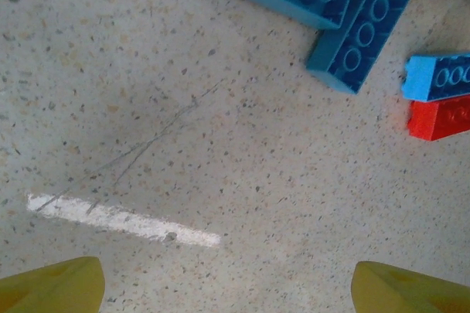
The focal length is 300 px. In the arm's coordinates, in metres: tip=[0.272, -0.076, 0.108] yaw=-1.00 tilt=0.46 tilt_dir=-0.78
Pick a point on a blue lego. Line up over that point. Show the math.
Blue lego: pixel (345, 53)
Where the gripper would land: (154, 167)
Error right in the picture ≈ 0.112 m
Error up in the picture ≈ 0.063 m
Picture right, in the arm's axes = (cos(yaw), sin(yaw)) = (cos(-1.00), sin(-1.00)) = (0.540, -0.841)
Picture up, in the arm's axes = (-sin(yaw), cos(yaw)) = (0.841, 0.540)
Move = error right · picture right + error up · picture up = 0.112 · (0.540, -0.841) + 0.063 · (0.841, 0.540) = (0.113, -0.060) m
Goal = tip + move = (0.272, -0.076) + (0.113, -0.060) = (0.385, -0.136) m
Distance to move = √(0.113² + (-0.060)²) = 0.128 m
Lined up already (within 0.02 m)? 0.128 ≥ 0.02, so no
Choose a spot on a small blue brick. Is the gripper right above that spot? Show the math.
Small blue brick: pixel (436, 76)
Where the gripper would land: (154, 167)
Error right in the picture ≈ 0.200 m
Error up in the picture ≈ 0.046 m
Picture right, in the arm's axes = (cos(yaw), sin(yaw)) = (cos(-1.00), sin(-1.00)) = (0.540, -0.841)
Picture up, in the arm's axes = (-sin(yaw), cos(yaw)) = (0.841, 0.540)
Move = error right · picture right + error up · picture up = 0.200 · (0.540, -0.841) + 0.046 · (0.841, 0.540) = (0.147, -0.143) m
Goal = tip + move = (0.272, -0.076) + (0.147, -0.143) = (0.419, -0.219) m
Distance to move = √(0.147² + (-0.143)²) = 0.205 m
Lined up (within 0.02 m)? 0.205 ≥ 0.02, so no
